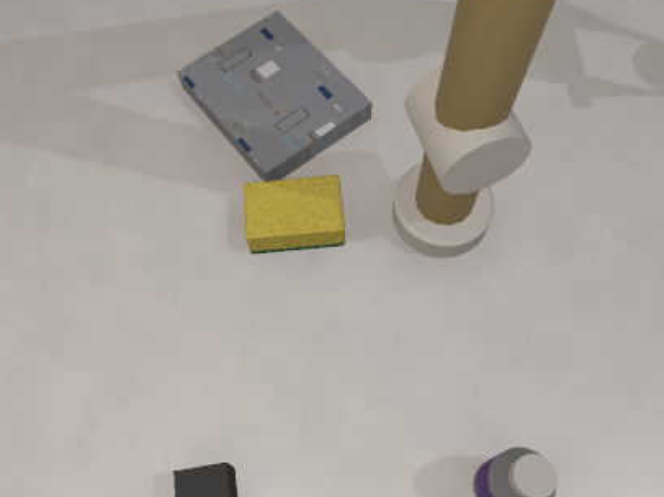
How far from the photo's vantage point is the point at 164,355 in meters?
0.594

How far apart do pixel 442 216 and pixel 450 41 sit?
20.1 centimetres

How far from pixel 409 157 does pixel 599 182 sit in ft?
0.638

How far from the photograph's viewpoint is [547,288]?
24.25 inches

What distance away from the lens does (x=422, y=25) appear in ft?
2.492

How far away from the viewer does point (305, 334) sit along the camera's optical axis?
0.600m

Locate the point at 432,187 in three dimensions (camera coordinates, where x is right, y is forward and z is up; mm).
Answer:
(88, 559, 54)

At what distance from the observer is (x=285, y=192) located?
2.042 ft

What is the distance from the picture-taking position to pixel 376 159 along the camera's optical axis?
682 millimetres

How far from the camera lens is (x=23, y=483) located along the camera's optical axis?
21.51 inches

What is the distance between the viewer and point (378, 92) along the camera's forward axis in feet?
2.360

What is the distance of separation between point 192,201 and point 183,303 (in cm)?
11.4

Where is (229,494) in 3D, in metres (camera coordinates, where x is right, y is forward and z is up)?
(-0.082, 0.500, -0.197)
